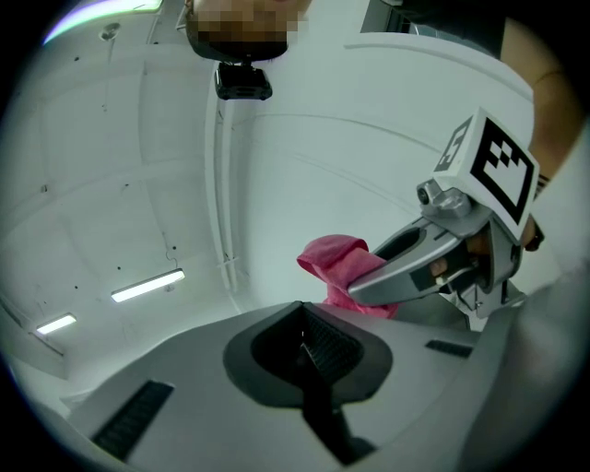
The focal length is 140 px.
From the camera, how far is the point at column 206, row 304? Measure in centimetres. Depth: 245.6 cm.
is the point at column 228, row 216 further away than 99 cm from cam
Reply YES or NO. YES
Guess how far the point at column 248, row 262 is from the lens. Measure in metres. Roughly 2.401 m.
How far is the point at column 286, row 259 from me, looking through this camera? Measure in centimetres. I'd say 152.7 cm.
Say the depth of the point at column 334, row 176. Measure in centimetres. Close to 82.8 cm.
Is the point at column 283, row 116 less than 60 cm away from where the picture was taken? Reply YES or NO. NO
